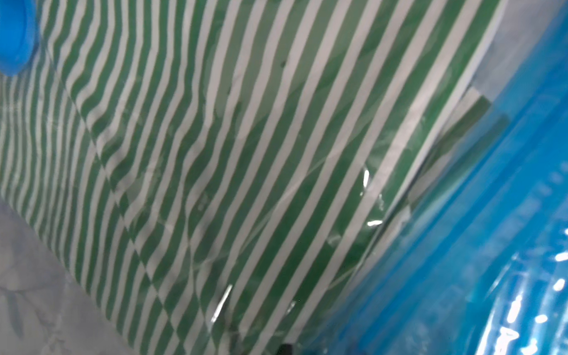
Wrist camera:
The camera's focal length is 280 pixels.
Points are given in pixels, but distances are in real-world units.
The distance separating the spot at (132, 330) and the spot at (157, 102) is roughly 12 cm.
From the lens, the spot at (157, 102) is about 14 cm away.
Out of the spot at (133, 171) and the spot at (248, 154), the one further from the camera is the spot at (133, 171).
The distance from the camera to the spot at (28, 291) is 22 cm.
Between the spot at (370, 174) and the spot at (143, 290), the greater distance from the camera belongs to the spot at (143, 290).
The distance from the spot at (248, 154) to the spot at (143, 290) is 9 cm.
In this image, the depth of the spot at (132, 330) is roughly 16 cm.
